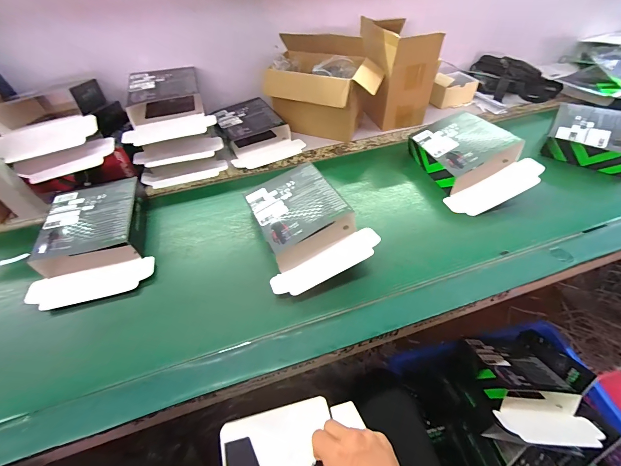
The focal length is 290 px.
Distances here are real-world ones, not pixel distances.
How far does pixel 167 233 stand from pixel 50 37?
24.82 inches

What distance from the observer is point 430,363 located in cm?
81.5

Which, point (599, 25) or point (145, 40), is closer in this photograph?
point (145, 40)

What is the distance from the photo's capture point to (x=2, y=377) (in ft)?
1.638

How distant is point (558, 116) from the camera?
29.73 inches

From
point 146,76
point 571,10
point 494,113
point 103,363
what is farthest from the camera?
point 571,10

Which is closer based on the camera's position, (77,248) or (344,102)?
(77,248)

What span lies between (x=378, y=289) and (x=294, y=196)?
233 mm

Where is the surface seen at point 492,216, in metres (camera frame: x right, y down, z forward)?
(0.377, -0.034, 0.609)

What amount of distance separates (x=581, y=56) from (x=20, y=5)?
5.833 ft

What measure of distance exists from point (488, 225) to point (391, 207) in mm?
195

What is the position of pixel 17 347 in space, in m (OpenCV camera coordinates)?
(-0.501, 0.195, 0.505)

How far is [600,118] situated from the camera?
725 millimetres

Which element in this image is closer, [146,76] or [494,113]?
[146,76]

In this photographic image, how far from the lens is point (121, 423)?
1.246 ft

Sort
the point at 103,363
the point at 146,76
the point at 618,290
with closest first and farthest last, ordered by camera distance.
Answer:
the point at 103,363
the point at 146,76
the point at 618,290

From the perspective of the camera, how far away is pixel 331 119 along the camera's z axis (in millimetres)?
750

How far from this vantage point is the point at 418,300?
498 millimetres

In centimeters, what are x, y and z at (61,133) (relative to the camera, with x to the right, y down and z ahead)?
(-51.4, -20.4, 60.8)

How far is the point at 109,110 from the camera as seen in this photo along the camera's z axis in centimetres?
70.7

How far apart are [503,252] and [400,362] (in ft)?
1.557

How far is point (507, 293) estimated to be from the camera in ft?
1.661

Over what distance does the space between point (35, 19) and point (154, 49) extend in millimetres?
299
